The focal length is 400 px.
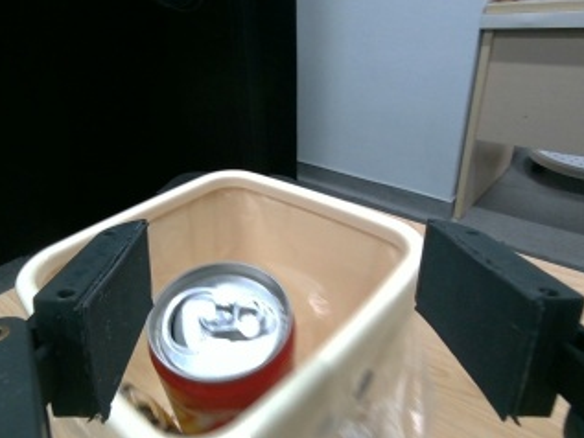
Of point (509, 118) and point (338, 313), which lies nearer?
point (338, 313)

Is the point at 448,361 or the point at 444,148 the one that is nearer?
the point at 448,361

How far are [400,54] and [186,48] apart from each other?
720 mm

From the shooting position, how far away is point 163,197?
251mm

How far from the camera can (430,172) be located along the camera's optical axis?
5.122ft

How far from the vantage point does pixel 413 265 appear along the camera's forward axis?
17.9cm

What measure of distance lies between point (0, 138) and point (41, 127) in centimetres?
9.7

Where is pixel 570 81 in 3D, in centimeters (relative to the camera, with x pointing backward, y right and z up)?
(-121.3, 78.3, 39.0)

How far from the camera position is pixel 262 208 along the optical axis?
27.2cm

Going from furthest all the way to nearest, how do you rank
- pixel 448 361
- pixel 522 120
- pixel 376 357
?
1. pixel 522 120
2. pixel 448 361
3. pixel 376 357

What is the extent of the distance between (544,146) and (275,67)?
900mm

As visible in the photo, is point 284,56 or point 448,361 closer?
point 448,361

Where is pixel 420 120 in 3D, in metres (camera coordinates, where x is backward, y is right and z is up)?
(-1.480, 0.455, 0.352)

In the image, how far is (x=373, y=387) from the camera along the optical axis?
0.18 m

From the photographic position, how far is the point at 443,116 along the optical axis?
4.729 feet

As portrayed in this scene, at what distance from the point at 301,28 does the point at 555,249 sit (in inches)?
46.46

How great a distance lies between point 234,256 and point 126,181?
3.354 feet

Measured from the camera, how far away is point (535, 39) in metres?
1.22

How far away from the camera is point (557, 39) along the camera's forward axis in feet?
3.90

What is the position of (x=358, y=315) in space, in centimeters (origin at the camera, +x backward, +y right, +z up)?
(-15.5, 2.5, -3.7)

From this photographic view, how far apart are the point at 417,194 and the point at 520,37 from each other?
61.0 cm

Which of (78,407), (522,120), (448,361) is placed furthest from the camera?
(522,120)

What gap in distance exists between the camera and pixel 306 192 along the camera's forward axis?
250 millimetres
